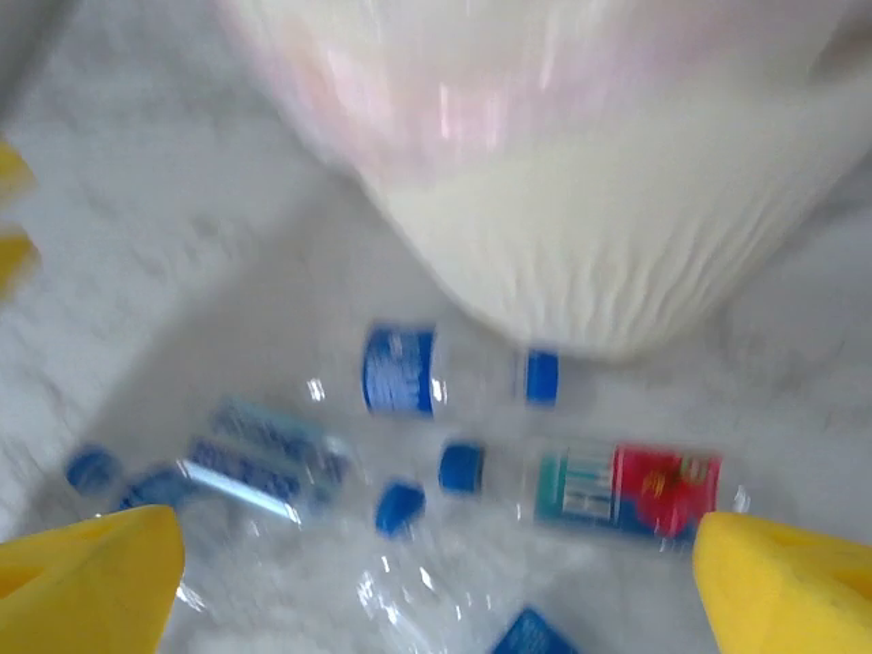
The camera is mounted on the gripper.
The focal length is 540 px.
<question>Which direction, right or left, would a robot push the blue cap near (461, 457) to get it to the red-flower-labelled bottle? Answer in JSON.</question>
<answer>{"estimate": "right"}</answer>
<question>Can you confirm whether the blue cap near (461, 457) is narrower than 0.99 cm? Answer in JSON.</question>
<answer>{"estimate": false}</answer>
